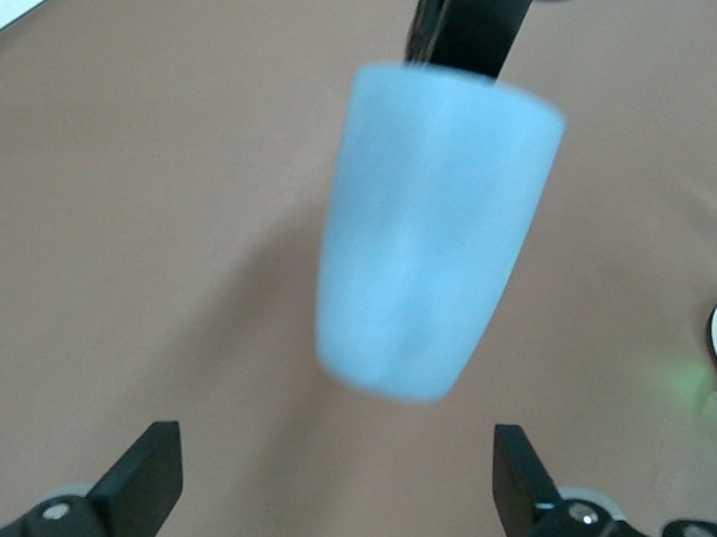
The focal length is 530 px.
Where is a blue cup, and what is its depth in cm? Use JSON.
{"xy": [446, 152], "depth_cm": 19.3}
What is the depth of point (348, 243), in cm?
21.3
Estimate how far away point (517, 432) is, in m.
0.143
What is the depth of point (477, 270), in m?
0.205
